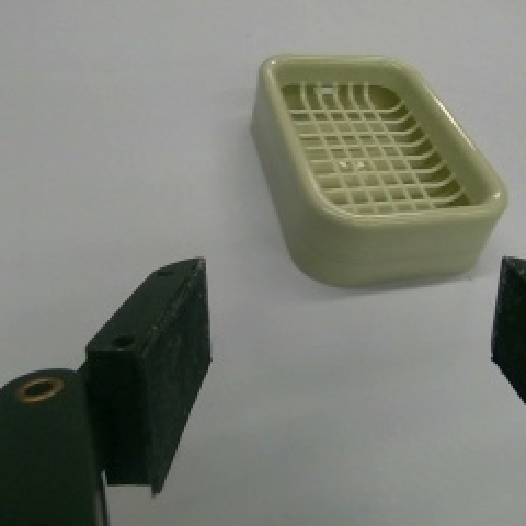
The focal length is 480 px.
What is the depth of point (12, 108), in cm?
22.9
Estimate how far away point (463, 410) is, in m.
0.161
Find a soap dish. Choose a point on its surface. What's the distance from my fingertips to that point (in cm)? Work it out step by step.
Where the fingertips would meet: at (343, 294), depth ≈ 11.4 cm
Soap dish: at (389, 191), depth ≈ 20.0 cm
Forward = object depth - fingertip depth = 20.0 - 11.4 = 8.6 cm
Right of the fingertips ≈ 2.7 cm
Down from the fingertips ≈ -3.8 cm
Straight-line distance = sqrt(forward^2 + right^2 + down^2) = sqrt(8.6^2 + 2.7^2 + (-3.8)^2) = 9.8 cm
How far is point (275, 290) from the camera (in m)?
0.182
